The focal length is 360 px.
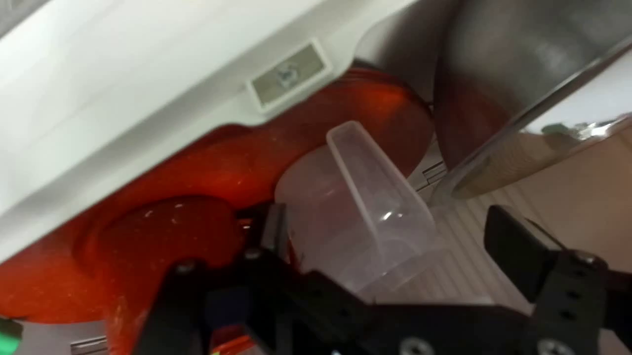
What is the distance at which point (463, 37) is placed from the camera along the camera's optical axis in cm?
15.7

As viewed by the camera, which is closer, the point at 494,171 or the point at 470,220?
the point at 494,171

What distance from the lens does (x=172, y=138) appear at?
0.10 metres

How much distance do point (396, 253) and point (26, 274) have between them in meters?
0.17

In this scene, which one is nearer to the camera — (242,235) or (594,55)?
(594,55)

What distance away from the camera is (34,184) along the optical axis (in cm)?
10.0

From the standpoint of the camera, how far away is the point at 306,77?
91mm

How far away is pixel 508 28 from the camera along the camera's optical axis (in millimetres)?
129

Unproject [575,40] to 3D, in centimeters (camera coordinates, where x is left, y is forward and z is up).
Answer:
(-7.3, 10.3, 3.9)

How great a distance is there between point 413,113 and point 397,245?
0.07 metres

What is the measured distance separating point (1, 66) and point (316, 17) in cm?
9.8

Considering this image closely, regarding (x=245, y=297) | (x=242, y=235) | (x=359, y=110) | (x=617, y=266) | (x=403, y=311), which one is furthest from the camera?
(x=617, y=266)

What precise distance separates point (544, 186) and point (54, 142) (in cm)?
35.7

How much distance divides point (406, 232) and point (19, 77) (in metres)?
0.15

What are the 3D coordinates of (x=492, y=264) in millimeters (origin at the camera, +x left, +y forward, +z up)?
(-159, 332, -78)

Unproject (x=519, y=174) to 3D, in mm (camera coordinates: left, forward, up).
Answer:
(-131, 236, 3)

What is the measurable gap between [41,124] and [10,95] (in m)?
0.02

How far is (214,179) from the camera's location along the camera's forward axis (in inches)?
7.78

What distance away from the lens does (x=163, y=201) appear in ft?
0.64

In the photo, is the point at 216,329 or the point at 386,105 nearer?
the point at 216,329

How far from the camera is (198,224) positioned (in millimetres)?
197

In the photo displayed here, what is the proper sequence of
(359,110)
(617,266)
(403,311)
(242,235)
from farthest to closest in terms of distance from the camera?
(617,266), (242,235), (359,110), (403,311)

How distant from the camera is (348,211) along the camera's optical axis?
180 mm
